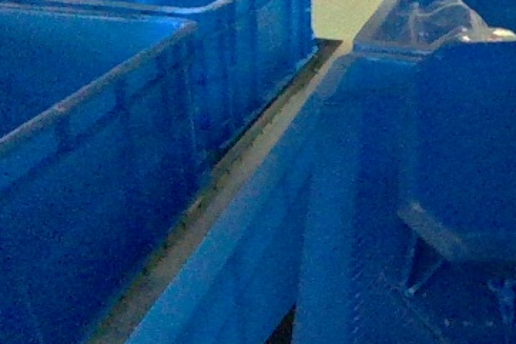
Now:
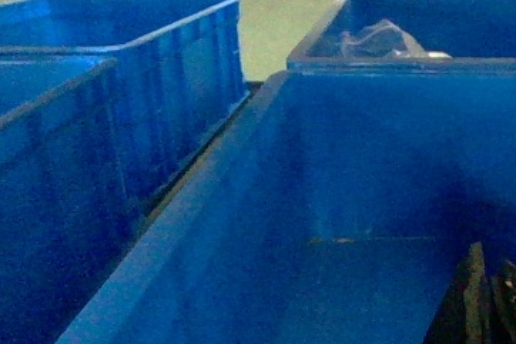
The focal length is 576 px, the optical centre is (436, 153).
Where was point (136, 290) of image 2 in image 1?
[199, 289]
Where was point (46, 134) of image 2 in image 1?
[130, 98]
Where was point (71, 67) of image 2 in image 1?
[156, 28]
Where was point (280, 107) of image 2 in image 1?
[341, 95]
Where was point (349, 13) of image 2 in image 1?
out of view
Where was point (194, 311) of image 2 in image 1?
[247, 300]
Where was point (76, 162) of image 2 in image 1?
[154, 121]
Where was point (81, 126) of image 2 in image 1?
[161, 88]
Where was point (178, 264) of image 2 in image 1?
[237, 261]
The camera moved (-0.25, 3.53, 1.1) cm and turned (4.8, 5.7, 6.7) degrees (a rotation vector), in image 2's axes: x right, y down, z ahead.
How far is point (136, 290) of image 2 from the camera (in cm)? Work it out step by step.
Match in image 1: (199, 289)
Lens distortion: small
Without the rotation = (199, 289) rotated by (-4.8, -5.7, -6.7) degrees = (144, 381)
Parallax in y = 381 - 290 = 91 px
Pixels from centre = 381 - 153 = 228 px
Depth = (focal length · move down - pixels from centre · move ahead) / parallax = (576 · 3.53 - 228 · 1.1) / 91 = (2033.28 - 250.8) / 91 = 1782.48 / 91 = 19.6 cm
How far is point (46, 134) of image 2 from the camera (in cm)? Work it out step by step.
Match in image 1: (130, 98)
Lens distortion: small
Without the rotation = (130, 98) rotated by (-4.8, -5.7, -6.7) degrees = (51, 186)
Parallax in y = 186 - 134 = 52 px
Pixels from centre = 186 - 153 = 33 px
Depth = (focal length · move down - pixels from centre · move ahead) / parallax = (576 · 3.53 - 33 · 1.1) / 52 = (2033.28 - 36.3) / 52 = 1996.98 / 52 = 38.4 cm
